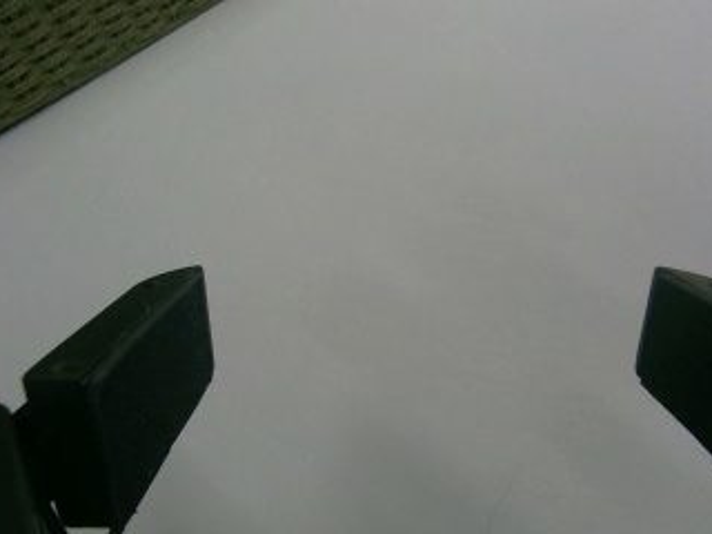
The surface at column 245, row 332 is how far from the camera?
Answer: Seen from the camera, the surface at column 245, row 332 lies at a depth of 24.1 centimetres.
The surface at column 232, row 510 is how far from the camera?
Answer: Seen from the camera, the surface at column 232, row 510 lies at a depth of 19.7 centimetres.
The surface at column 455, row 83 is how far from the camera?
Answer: Seen from the camera, the surface at column 455, row 83 lies at a depth of 31.6 centimetres.
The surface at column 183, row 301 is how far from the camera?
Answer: Seen from the camera, the surface at column 183, row 301 lies at a depth of 8.5 centimetres.
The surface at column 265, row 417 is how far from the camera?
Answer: Seen from the camera, the surface at column 265, row 417 lies at a depth of 21.6 centimetres.
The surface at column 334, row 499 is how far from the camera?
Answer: Seen from the camera, the surface at column 334, row 499 lies at a depth of 19.3 centimetres.
